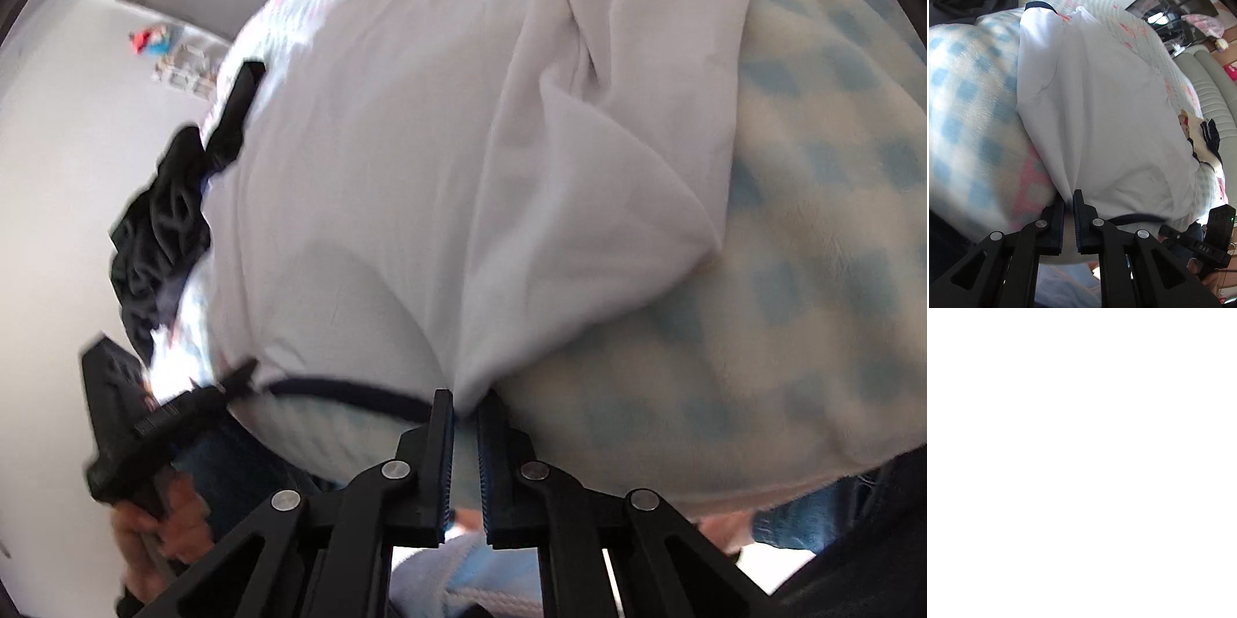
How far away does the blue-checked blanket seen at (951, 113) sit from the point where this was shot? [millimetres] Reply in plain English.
Approximately 62 mm.
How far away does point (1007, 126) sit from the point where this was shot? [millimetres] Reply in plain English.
Approximately 88 mm.
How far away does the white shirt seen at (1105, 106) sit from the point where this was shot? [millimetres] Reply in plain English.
Approximately 165 mm.
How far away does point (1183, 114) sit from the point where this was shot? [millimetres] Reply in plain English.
Approximately 429 mm.
